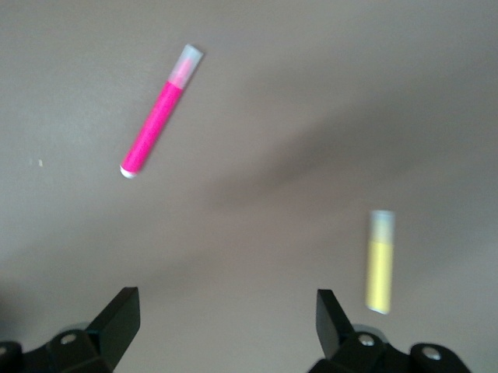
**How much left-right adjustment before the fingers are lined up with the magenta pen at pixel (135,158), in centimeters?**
left: 9.4

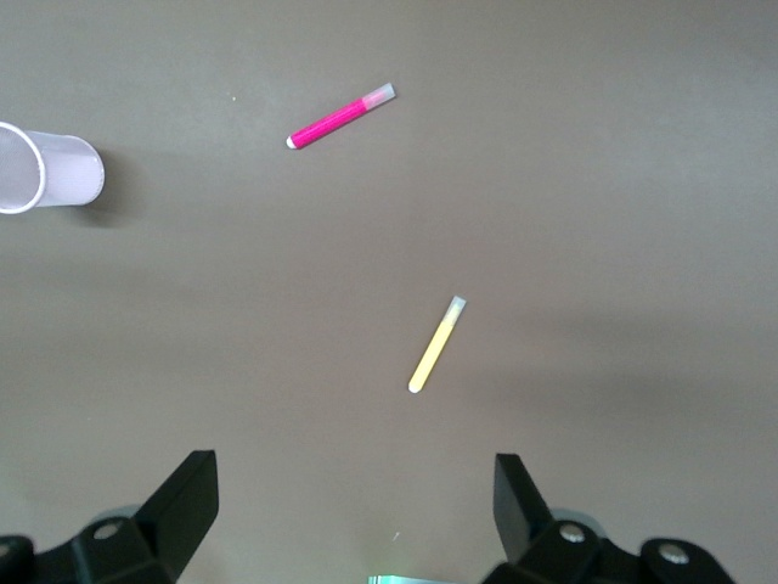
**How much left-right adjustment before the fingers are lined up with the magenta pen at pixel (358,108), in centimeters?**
left: 2.3

